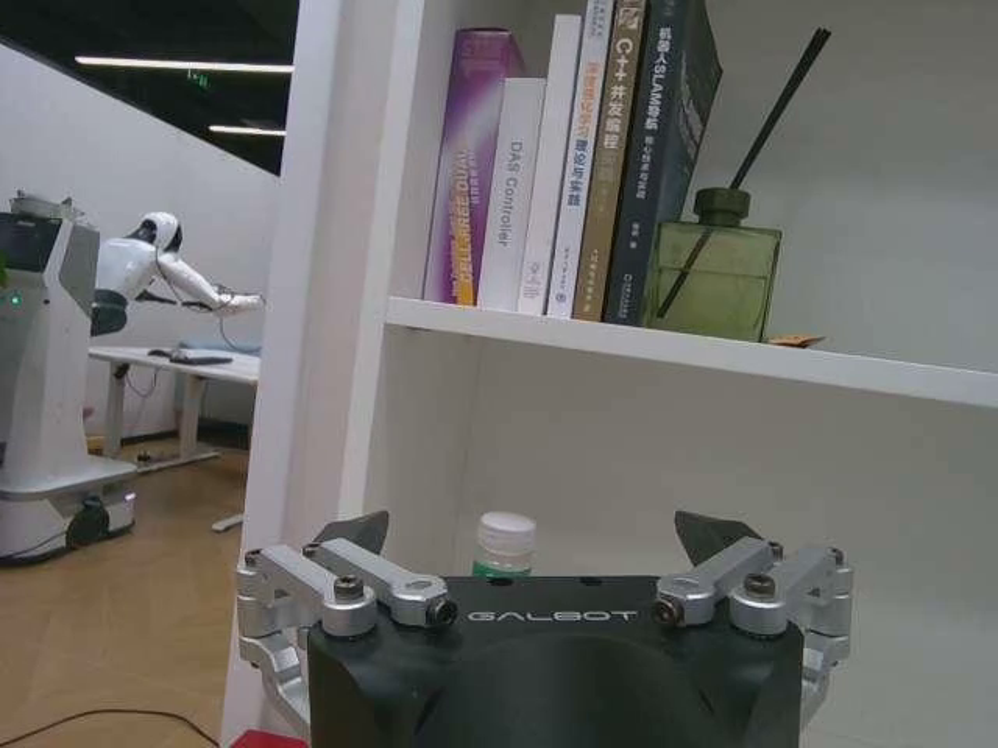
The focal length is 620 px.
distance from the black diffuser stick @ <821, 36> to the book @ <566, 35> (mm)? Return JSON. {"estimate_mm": 202}
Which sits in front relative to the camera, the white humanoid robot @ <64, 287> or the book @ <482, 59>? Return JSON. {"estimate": "book"}
